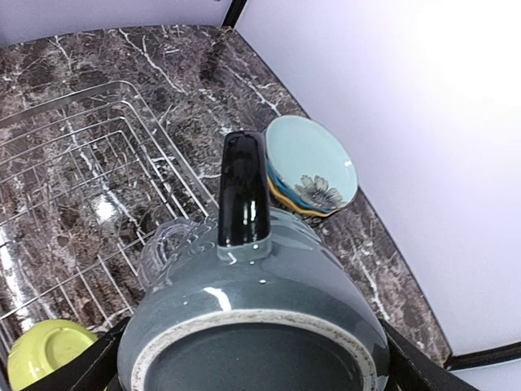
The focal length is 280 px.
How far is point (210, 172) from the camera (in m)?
0.458
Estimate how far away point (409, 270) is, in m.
0.557
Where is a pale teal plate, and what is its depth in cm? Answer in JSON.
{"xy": [310, 160], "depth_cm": 49.5}
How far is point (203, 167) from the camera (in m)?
0.458
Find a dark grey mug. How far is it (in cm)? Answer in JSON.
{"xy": [252, 307], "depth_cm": 5.7}
